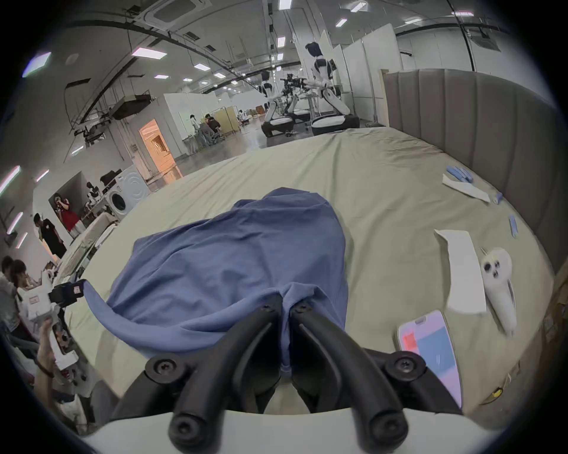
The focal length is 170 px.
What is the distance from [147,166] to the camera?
5.699 m

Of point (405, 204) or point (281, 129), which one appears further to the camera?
point (281, 129)

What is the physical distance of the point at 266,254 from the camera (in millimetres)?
278

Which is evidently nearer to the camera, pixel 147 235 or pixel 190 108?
pixel 147 235

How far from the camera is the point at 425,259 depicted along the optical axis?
0.195m

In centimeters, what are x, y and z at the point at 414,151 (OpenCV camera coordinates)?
(47.9, -27.8, 45.9)

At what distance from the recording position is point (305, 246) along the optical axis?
268mm

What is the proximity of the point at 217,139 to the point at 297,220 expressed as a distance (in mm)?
7146

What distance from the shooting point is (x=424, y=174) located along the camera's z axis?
0.344 metres

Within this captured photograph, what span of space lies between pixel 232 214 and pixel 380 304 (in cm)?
33.4

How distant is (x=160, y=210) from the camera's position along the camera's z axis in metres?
0.659

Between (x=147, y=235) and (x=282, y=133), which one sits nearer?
(x=147, y=235)

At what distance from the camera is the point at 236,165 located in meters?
0.780

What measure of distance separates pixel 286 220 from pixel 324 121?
2.374 metres

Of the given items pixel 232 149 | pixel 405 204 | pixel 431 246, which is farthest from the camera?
pixel 232 149

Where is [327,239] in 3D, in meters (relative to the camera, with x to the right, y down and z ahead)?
(0.070, 0.020, 0.266)

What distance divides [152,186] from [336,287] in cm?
620.0

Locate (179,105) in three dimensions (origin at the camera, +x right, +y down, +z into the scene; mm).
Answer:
(-4450, -5185, 4972)

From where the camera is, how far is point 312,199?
346mm

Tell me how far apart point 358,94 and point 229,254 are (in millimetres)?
4136

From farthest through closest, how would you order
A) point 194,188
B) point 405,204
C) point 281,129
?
1. point 281,129
2. point 194,188
3. point 405,204

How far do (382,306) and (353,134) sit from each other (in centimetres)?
86.1

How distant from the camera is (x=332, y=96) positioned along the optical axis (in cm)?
185.8
